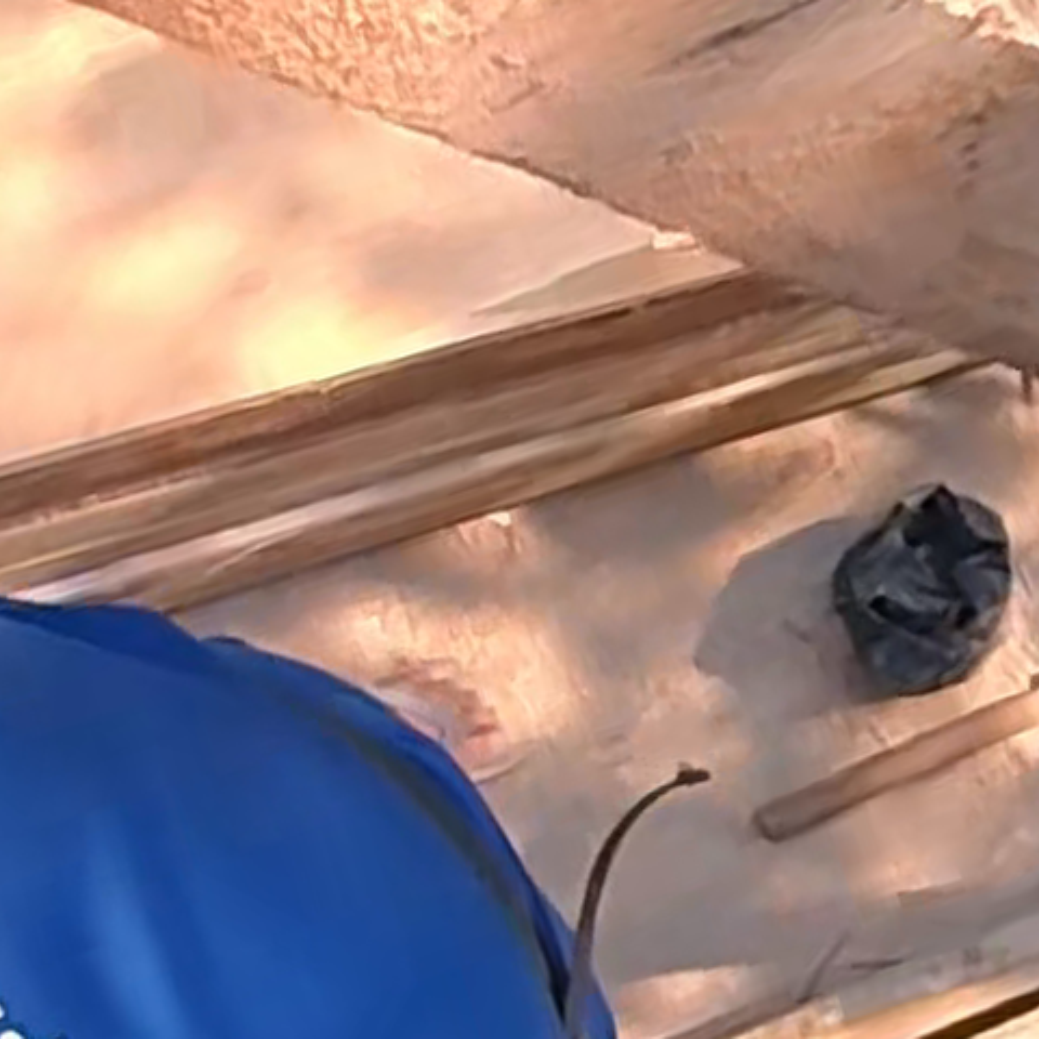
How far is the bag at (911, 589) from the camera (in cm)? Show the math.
Endpoints: (926, 484), (924, 693)
Physical span ≈ 19.2 cm
Span in the image = √((926 − 924)² + (693 − 484)²) = 209 px
Focal length ≈ 1620 px
Distance = focal length × physical span / span in the image = 1620 × 19.2 / 209 = 148.8 cm
